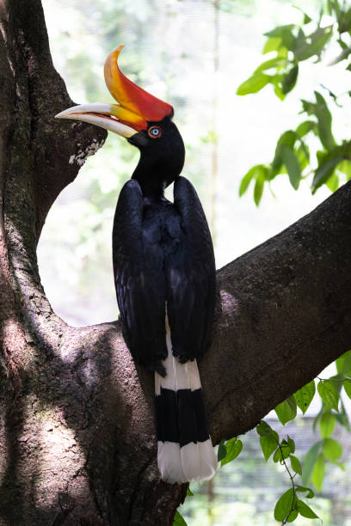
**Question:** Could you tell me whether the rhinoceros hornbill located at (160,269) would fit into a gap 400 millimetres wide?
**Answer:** yes

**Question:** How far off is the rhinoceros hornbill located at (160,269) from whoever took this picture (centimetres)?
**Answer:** 193.7

